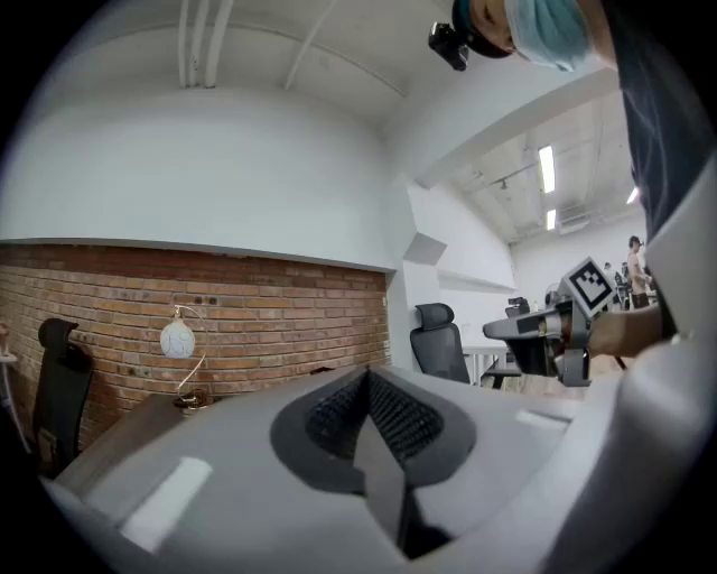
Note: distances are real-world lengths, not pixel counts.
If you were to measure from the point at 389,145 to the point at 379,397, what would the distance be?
2.019m

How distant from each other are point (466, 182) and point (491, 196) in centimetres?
74.3

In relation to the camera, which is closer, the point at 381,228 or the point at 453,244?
the point at 381,228

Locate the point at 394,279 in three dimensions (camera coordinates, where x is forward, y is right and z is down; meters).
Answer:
(1.167, 0.248, -0.038)

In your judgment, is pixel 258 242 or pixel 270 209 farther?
pixel 270 209

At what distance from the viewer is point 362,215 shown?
1077 millimetres

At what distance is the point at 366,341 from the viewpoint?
1.064 meters

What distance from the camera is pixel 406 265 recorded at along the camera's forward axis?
1.128m

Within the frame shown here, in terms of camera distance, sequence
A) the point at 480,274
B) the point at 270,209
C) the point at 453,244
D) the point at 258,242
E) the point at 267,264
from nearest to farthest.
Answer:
1. the point at 258,242
2. the point at 270,209
3. the point at 267,264
4. the point at 453,244
5. the point at 480,274

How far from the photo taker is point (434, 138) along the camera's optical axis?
39.37 inches

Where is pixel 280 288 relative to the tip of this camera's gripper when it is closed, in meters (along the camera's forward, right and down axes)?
(0.734, -0.425, -0.034)

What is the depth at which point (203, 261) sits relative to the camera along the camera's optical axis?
644 millimetres

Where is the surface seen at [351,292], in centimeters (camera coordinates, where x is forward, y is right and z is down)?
(107.7, -5.3, 4.5)

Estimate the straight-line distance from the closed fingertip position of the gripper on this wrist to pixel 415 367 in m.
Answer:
1.045

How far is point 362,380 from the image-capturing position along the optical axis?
0.324 ft

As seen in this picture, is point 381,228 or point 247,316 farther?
point 381,228

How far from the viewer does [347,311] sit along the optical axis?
3.399ft

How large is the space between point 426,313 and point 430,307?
0.092 meters

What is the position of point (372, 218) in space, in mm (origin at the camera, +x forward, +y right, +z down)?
(1123, 90, -466)

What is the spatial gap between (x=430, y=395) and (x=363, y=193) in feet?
4.196

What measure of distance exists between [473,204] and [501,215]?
98.4 centimetres

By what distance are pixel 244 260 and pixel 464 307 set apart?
2310 mm

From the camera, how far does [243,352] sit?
0.679m

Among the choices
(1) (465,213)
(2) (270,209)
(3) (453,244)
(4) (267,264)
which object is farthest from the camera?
(1) (465,213)

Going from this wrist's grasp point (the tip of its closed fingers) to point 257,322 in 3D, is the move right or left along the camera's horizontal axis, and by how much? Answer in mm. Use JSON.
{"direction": "left", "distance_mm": 511}

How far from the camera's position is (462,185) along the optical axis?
2305 mm

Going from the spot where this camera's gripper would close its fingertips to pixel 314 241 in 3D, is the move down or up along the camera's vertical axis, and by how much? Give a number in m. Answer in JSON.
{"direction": "up", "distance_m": 0.281}
